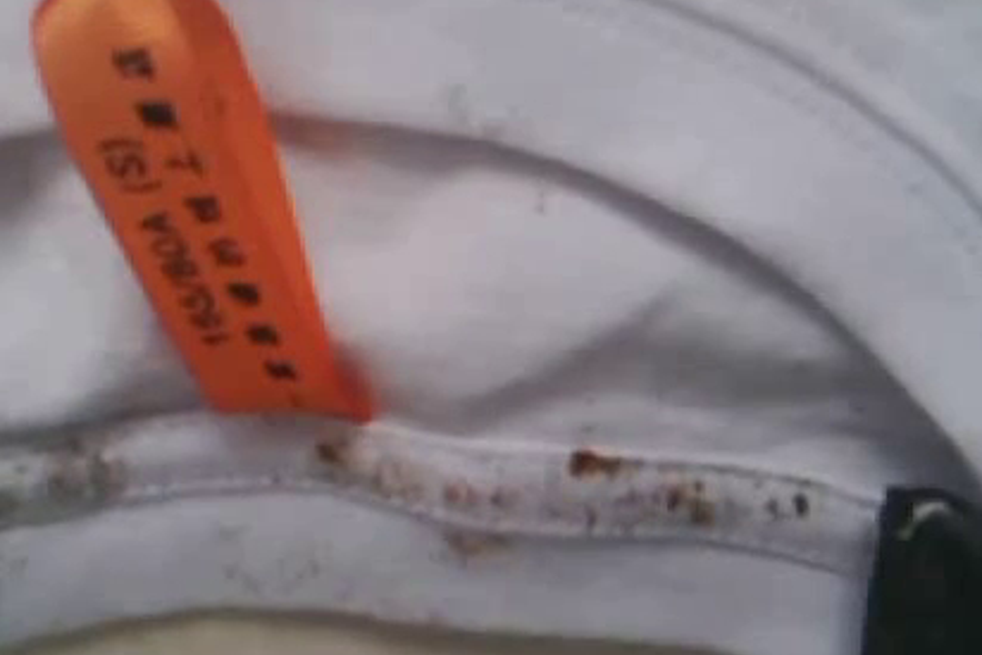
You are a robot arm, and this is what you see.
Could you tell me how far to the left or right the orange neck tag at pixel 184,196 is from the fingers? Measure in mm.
Left 22 mm.
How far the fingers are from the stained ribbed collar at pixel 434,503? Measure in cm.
Approximately 1.1 cm.
